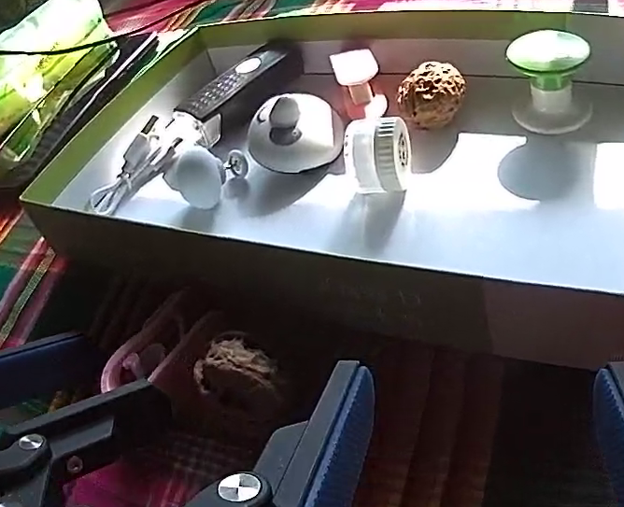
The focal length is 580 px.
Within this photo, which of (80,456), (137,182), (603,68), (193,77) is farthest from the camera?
(193,77)

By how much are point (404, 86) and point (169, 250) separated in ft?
0.38

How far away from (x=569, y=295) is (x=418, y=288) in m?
0.04

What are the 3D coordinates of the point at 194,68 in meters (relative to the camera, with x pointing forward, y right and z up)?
(0.313, -0.071, 0.102)

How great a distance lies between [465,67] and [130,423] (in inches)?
8.05

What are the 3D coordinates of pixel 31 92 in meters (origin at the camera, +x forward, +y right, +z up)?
(0.394, -0.224, 0.115)

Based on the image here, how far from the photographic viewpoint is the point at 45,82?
1.321 ft

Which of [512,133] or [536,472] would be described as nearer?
[536,472]

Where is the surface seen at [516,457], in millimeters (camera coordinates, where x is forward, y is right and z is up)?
(134, 50, -53)

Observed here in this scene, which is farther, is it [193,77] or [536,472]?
[193,77]

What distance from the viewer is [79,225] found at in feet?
0.70

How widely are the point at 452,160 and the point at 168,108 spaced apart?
0.17m

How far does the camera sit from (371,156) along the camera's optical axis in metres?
0.20

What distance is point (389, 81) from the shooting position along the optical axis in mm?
268

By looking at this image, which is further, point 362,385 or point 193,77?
point 193,77

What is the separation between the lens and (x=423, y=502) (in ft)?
0.44

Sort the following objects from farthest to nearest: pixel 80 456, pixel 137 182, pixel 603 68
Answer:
pixel 137 182 → pixel 603 68 → pixel 80 456

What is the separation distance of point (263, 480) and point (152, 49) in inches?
14.65

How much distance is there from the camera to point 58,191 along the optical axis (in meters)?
0.25

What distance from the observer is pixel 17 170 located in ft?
1.07

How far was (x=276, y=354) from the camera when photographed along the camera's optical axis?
0.16 m

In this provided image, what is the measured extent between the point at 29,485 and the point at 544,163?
196mm

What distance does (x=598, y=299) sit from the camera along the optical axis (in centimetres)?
11.8
